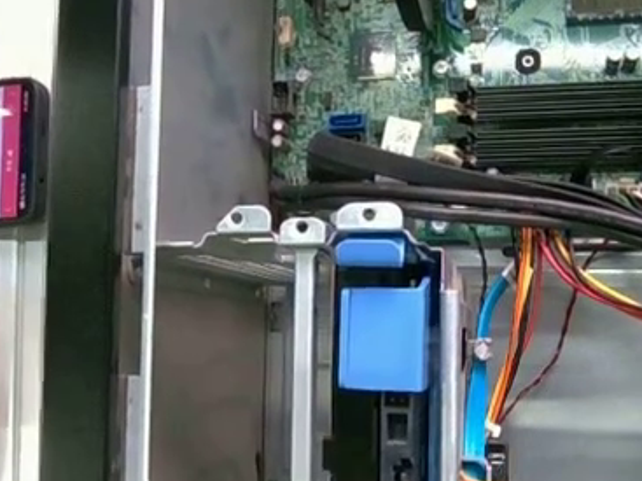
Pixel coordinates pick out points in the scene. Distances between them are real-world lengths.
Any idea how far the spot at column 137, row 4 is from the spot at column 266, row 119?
146 millimetres
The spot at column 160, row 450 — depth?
225 millimetres
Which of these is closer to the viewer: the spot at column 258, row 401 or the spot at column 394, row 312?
the spot at column 394, row 312
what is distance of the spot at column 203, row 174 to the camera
277 millimetres
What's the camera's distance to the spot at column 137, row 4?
193 millimetres
